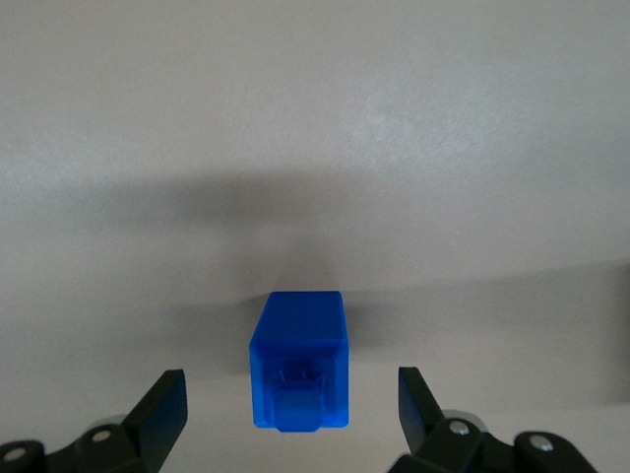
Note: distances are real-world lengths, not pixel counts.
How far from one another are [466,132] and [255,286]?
6.26 inches

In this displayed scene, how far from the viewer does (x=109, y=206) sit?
0.769 ft

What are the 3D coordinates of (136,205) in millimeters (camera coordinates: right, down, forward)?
(-113, -20, 234)

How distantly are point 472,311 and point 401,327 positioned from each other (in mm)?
47

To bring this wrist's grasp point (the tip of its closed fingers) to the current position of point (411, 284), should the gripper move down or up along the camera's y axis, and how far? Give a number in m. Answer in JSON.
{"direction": "up", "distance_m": 0.023}

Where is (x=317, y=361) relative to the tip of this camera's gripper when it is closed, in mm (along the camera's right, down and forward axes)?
(9, 4, 20)

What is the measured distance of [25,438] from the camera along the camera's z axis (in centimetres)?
26.5

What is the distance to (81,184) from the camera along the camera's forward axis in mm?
232

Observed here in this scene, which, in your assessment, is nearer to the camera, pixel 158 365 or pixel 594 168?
pixel 594 168

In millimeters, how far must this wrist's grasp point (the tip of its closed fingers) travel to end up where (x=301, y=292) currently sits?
89

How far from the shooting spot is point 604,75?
0.216 m

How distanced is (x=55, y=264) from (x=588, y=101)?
1.120ft

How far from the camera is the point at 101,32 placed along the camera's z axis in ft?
0.708

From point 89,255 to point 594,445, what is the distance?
0.362 m

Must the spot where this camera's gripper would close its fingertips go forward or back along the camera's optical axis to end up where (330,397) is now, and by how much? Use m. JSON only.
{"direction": "forward", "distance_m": 0.022}

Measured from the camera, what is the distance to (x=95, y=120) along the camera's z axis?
8.86 inches

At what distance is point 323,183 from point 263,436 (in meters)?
0.178

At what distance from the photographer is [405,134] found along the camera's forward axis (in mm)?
224

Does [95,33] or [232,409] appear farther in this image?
[232,409]

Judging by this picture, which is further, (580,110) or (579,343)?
(579,343)

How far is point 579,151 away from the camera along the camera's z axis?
224 millimetres

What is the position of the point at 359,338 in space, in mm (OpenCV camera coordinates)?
(26, 66, 248)

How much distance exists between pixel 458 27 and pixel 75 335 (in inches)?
12.05

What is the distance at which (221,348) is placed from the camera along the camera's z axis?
0.822 ft

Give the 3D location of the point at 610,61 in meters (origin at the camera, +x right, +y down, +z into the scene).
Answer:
(0.166, -0.100, 0.215)
